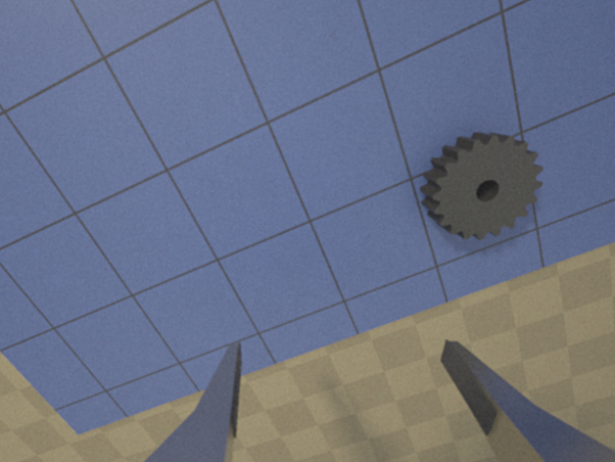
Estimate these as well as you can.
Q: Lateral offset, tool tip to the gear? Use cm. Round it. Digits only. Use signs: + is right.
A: +6
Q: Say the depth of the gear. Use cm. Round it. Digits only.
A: 13
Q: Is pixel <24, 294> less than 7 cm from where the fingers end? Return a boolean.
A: False
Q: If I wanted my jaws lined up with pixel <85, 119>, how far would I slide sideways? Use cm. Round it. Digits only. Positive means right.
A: -9
